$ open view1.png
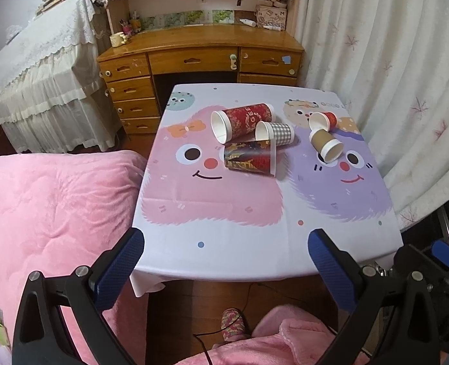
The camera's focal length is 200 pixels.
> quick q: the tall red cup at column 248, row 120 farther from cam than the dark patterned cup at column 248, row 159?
yep
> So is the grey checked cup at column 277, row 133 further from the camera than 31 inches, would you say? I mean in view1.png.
nope
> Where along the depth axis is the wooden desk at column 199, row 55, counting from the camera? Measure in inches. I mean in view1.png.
That's 39.3 inches.
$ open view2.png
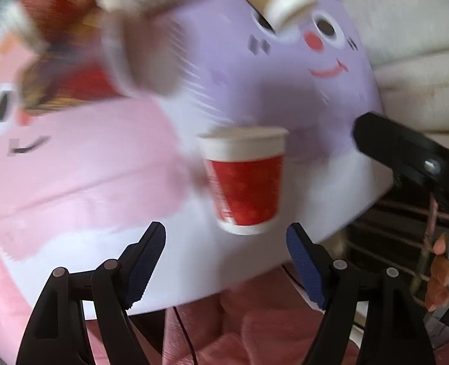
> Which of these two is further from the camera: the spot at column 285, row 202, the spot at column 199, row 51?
The spot at column 285, row 202 is the more distant one.
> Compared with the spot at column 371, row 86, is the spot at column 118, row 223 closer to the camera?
yep
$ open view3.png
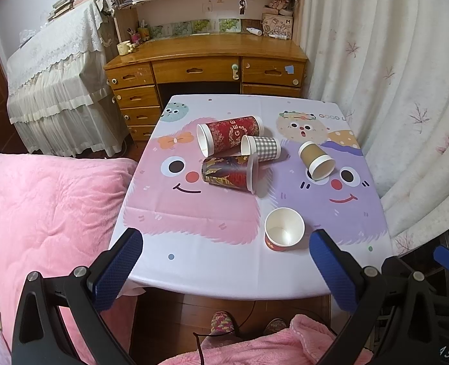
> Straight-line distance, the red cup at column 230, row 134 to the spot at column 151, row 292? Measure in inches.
Just about 38.7 inches.
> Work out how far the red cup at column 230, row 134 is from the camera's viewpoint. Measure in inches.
The depth is 20.4 inches.
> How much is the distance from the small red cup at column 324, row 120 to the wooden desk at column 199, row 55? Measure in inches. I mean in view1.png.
Estimated: 34.1 inches.
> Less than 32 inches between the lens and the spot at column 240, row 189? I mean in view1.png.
yep
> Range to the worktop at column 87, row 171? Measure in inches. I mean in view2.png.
I'd say 7.0 inches.
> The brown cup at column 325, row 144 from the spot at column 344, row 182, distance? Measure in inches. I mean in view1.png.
Approximately 4.6 inches.
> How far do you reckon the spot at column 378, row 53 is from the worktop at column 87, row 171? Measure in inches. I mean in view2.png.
roughly 20.4 inches
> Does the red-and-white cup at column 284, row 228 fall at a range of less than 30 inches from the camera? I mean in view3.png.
yep
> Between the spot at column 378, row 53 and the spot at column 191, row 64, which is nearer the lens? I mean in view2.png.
The spot at column 191, row 64 is closer to the camera.
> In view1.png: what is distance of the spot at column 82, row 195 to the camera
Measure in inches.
Maybe 22.8 inches.
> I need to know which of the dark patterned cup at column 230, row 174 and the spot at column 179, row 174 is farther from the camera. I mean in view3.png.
The spot at column 179, row 174 is more distant.
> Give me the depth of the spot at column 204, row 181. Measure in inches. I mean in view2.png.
Approximately 8.5 inches.
